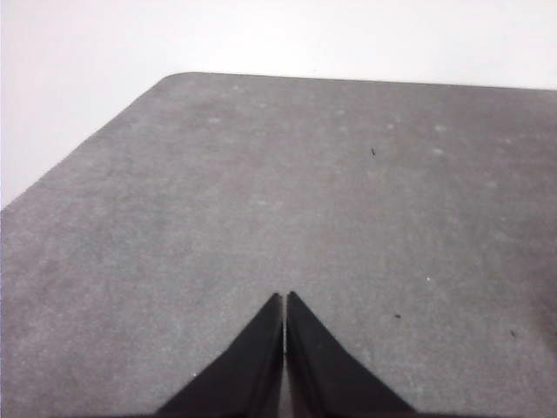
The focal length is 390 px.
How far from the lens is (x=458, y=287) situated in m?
0.29

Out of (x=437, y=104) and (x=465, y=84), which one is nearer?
(x=437, y=104)

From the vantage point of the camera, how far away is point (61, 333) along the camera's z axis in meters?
0.25

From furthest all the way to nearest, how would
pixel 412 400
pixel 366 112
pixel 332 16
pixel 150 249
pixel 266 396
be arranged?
pixel 332 16 → pixel 366 112 → pixel 150 249 → pixel 412 400 → pixel 266 396

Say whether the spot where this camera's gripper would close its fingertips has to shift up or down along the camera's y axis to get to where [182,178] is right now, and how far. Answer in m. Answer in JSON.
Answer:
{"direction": "up", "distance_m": 0.062}

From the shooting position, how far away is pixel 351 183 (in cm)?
41.2

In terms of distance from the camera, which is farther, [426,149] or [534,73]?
[534,73]

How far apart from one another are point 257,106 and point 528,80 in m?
0.47

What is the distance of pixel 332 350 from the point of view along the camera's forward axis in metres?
0.09

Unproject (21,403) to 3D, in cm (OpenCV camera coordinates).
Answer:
(-14.3, 10.5, 21.3)

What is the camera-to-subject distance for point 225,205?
0.38 m

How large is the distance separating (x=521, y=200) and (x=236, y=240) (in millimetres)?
282

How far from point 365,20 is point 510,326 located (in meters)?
0.55

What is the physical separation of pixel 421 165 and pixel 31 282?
1.267 ft

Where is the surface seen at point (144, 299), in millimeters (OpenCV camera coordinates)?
(-98, 63, 277)

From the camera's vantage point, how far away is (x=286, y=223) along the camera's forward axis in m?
0.35

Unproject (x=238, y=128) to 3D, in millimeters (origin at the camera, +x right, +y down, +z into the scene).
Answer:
(-63, -108, 526)

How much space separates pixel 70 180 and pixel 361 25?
504 millimetres

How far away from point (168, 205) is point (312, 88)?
387mm

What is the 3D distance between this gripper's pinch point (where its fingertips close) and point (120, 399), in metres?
0.15

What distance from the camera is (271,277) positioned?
11.65 inches

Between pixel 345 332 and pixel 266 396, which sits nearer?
pixel 266 396

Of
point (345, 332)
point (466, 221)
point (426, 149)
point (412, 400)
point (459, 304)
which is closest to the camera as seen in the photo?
point (412, 400)

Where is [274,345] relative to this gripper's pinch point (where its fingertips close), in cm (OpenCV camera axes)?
(-0.4, 0.3, -2.8)

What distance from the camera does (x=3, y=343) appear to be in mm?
245

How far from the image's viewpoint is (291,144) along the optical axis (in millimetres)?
488

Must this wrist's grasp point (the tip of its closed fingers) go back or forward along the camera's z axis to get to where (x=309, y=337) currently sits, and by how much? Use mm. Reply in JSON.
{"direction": "back", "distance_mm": 31}
